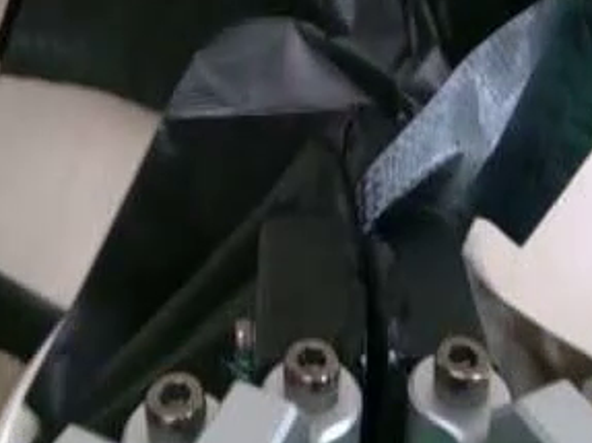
<question>what is distance between the bag at (485, 120) and pixel (580, 209)
Use a full sentence.</question>
<answer>The distance of the bag at (485, 120) from pixel (580, 209) is about 18.8 in.</answer>
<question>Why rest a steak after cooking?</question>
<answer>To keep its juices in</answer>
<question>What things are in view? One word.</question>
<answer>Bolts</answer>
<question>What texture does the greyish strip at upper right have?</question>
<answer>Fine, crinkled wrinkles</answer>
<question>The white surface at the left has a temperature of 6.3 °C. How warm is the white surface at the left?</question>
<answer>The white surface at the left is at 6.3 °C.</answer>
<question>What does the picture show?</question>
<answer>A close-up of creased, shiny black plastic-like material behind a gripper with metal bolts along the bottom edge.</answer>
